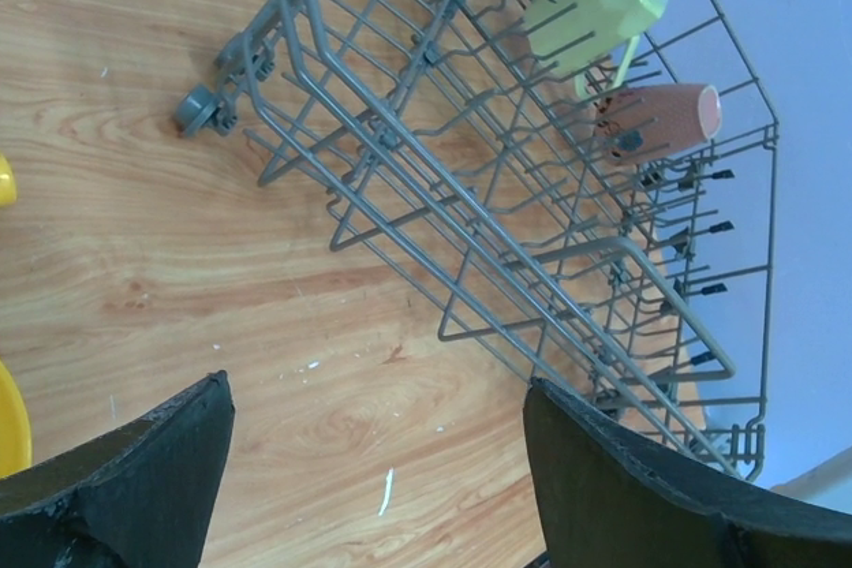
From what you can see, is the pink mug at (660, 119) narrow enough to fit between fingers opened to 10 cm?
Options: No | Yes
Yes
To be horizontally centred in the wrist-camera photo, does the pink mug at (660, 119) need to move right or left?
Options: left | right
left
